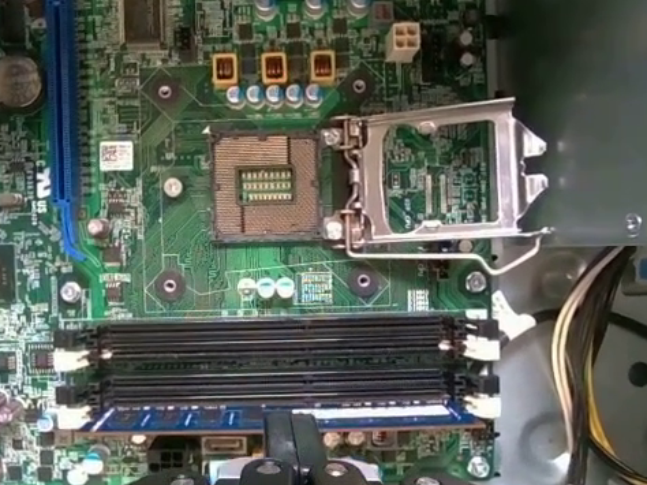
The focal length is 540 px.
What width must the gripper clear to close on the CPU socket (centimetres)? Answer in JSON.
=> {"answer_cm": 4.0}
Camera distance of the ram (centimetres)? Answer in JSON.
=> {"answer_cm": 19.6}
